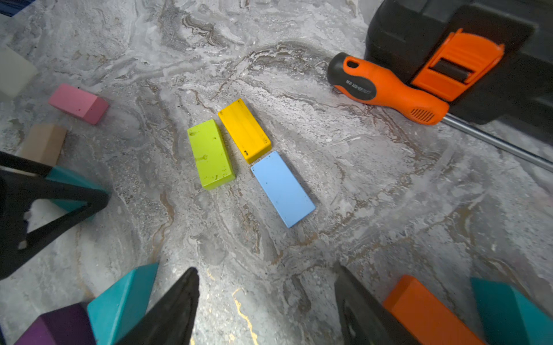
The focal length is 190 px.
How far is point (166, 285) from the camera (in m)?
0.16
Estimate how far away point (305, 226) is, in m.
0.17
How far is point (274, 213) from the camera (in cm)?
17.6
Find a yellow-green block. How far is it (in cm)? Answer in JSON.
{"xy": [211, 153], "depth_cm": 18.3}
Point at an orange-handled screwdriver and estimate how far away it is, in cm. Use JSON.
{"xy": [386, 89], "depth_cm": 17.5}
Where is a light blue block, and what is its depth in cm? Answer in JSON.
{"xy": [282, 188], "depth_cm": 16.7}
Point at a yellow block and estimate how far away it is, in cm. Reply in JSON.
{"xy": [243, 131], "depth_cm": 18.9}
